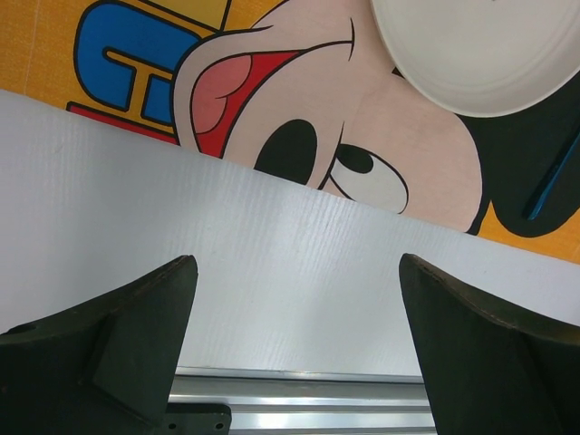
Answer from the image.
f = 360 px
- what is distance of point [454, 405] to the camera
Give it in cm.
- roughly 9.6 centimetres
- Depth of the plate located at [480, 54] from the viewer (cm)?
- roughly 25.4 centimetres
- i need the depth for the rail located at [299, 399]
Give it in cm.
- roughly 33.4 centimetres
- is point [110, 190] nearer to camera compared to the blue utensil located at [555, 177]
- yes
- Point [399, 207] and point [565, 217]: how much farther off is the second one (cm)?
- roughly 4.9 centimetres
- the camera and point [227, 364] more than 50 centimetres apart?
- no
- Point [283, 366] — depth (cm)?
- roughly 31.9 centimetres
